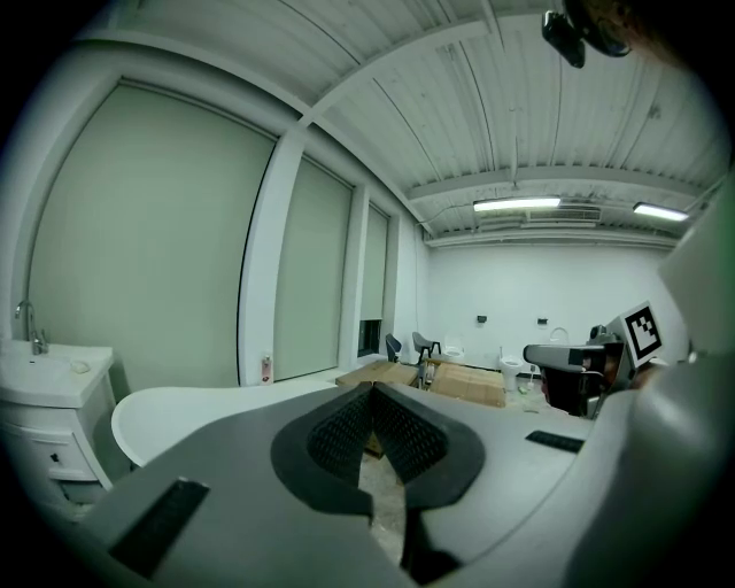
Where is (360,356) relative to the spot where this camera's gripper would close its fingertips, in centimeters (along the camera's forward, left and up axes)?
(224.7, 13.9, -79.8)

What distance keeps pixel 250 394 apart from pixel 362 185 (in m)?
2.343

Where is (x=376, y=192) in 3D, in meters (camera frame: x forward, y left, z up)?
(2.041, -0.087, 1.341)

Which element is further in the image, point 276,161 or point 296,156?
point 296,156

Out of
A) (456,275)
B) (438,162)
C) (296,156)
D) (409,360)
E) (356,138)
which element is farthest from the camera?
(456,275)

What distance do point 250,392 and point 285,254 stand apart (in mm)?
1082

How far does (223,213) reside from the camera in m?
0.932

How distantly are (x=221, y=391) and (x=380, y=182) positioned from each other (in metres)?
2.734

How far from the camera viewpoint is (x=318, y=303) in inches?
65.05

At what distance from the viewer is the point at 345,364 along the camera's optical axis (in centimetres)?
179.9

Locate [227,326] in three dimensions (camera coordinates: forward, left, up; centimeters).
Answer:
(100.6, 98.5, -21.4)

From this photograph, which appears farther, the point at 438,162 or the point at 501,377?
the point at 438,162

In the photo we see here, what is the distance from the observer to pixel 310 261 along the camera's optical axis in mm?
1566

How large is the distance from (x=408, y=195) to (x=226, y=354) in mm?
2818

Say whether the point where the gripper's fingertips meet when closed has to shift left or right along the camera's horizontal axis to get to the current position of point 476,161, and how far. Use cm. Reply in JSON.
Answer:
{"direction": "right", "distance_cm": 126.6}

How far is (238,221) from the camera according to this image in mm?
1027

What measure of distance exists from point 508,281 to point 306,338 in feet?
11.672

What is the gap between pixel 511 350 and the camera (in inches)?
104.37

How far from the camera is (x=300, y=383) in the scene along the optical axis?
123.3 centimetres

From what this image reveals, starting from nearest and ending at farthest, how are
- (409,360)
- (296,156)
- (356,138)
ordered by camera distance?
(296,156)
(356,138)
(409,360)

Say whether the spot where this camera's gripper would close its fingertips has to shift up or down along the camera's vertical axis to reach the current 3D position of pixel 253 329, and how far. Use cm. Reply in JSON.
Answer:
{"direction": "down", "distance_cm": 16.7}

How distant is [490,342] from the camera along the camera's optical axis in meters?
2.883

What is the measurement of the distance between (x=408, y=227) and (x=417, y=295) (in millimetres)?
1220

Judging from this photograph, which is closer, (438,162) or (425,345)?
(438,162)

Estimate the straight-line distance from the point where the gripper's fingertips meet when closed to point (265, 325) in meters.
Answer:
1.234

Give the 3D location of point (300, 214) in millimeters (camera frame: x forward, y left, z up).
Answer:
(1445, 633, 754)

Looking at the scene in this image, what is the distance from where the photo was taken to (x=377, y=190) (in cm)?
205.3
